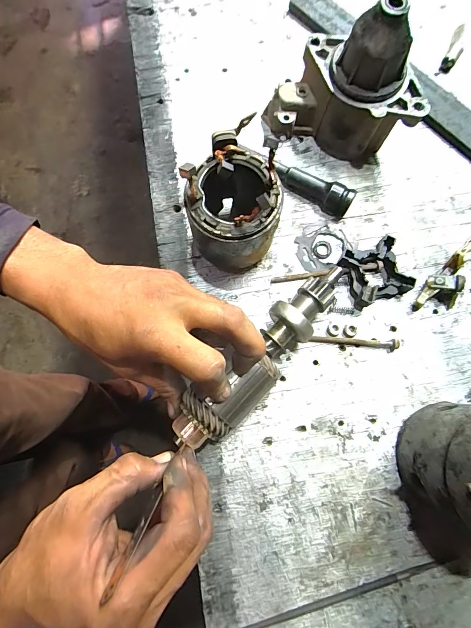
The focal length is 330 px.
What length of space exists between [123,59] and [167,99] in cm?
146.5

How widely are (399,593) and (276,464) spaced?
13.2cm

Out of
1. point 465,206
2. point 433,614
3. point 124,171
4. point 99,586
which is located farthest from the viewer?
point 124,171

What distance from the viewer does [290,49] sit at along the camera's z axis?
0.372m

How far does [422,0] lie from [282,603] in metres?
0.621

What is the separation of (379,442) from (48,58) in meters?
1.969

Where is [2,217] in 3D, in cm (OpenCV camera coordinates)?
(-15.9, -6.6, 22.7)

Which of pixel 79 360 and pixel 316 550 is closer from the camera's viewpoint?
pixel 316 550

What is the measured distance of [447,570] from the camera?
0.262m

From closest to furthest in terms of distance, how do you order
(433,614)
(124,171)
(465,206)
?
(433,614)
(465,206)
(124,171)

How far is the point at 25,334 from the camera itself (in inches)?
46.96

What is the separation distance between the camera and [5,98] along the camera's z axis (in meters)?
1.438

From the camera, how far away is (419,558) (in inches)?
10.41

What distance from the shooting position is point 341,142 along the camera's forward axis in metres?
0.326

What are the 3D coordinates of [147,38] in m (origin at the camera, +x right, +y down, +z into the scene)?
(-0.098, -0.309, 0.374)

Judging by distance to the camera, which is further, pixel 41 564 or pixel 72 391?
pixel 72 391

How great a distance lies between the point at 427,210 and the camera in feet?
1.078

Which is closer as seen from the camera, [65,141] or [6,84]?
[65,141]

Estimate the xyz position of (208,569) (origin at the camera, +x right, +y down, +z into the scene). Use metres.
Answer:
(-0.021, 0.202, 0.264)

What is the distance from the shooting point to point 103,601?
0.530 ft

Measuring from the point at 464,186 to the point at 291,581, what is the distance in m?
0.391

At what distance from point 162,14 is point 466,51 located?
339mm

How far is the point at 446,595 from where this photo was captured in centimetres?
26.0
